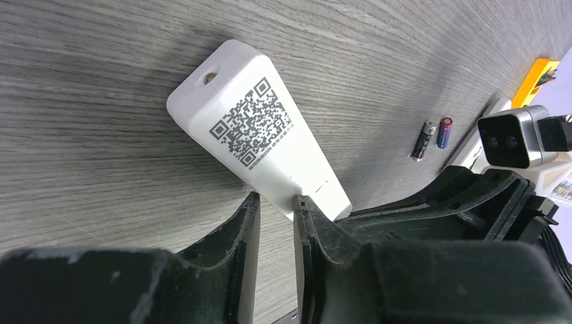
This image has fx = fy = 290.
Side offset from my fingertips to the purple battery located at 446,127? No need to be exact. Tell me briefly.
Probably 169 millimeters to the right.

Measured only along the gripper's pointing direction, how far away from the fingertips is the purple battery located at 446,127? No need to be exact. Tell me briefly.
About 137 millimeters, forward only.

